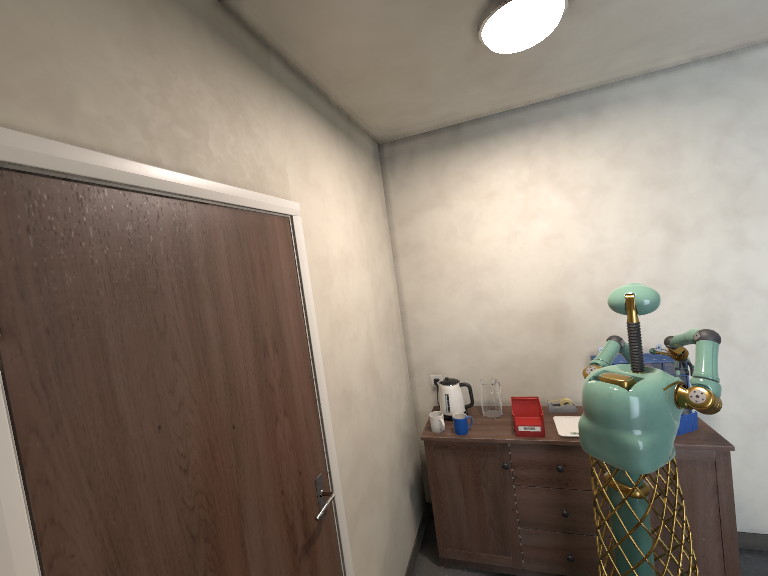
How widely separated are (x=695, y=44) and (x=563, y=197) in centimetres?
82.7

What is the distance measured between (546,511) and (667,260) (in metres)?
1.480

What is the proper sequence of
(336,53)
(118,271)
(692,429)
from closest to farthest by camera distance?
(118,271) → (336,53) → (692,429)

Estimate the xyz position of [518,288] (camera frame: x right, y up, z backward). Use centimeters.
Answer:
(82.7, -0.3, -210.6)

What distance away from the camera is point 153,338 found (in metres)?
0.701

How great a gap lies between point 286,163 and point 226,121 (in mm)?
282

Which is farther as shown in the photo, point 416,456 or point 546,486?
point 416,456

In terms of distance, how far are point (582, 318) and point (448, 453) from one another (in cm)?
110.2

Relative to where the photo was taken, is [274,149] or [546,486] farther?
[546,486]

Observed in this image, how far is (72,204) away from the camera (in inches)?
23.32

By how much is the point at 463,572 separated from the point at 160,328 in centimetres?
217.0

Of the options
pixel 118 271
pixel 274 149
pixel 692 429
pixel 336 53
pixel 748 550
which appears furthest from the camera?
pixel 748 550

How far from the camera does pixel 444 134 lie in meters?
2.158

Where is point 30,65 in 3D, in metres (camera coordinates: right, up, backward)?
(-0.575, 0.362, -0.557)

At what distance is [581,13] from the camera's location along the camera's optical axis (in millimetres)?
1263

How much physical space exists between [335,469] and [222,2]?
1.570 metres

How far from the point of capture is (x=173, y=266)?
76.2 cm

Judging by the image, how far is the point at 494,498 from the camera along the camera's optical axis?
6.098 feet

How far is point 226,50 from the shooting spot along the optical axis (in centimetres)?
100.1

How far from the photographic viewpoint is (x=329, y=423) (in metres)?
1.285

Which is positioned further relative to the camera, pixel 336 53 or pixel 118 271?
pixel 336 53

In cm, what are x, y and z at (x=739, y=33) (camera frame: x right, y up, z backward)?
(160.3, 114.7, -154.4)

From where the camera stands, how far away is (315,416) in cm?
123.0
